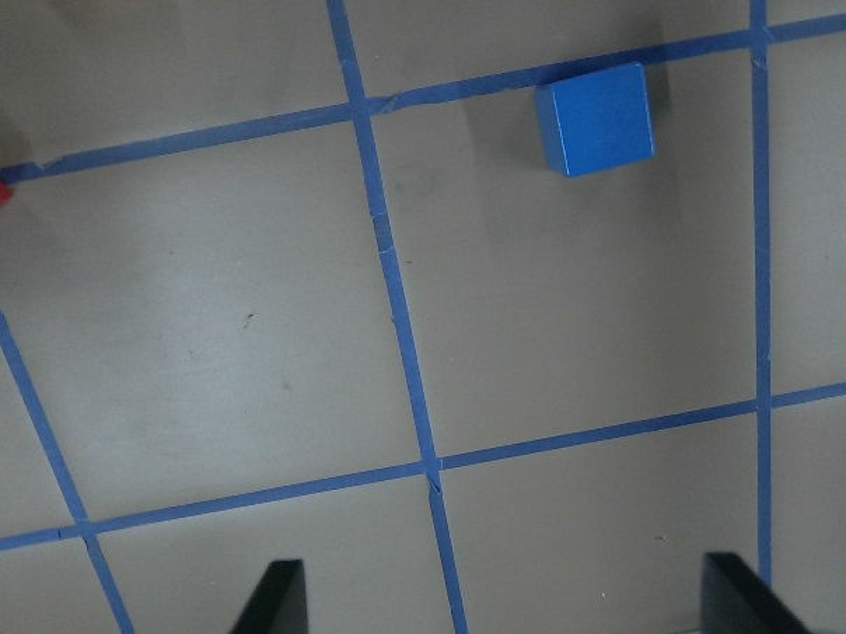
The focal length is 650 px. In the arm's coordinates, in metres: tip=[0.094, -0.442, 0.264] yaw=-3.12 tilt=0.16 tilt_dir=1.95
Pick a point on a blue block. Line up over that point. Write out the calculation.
Blue block: at (593, 115)
Going straight down, the gripper lands at: (445, 318)
Offset right in the image ~ 0.079 m
Offset up in the image ~ 0.120 m
Image right, in the arm's axes = (cos(yaw), sin(yaw)) = (cos(-3.12), sin(-3.12)) = (-1.000, -0.022)
Image up, in the arm's axes = (-sin(yaw), cos(yaw)) = (0.022, -1.000)
Move = offset right * image right + offset up * image up = 0.079 * (-1.000, -0.022) + 0.120 * (0.022, -1.000) = (-0.076, -0.122) m
New position = tip + move = (0.094, -0.442) + (-0.076, -0.122) = (0.018, -0.564) m
Length of the move = sqrt((-0.076)**2 + (-0.122)**2) = 0.144 m
Lined up before moving (within 0.02 m)? 0.144 >= 0.02, so no
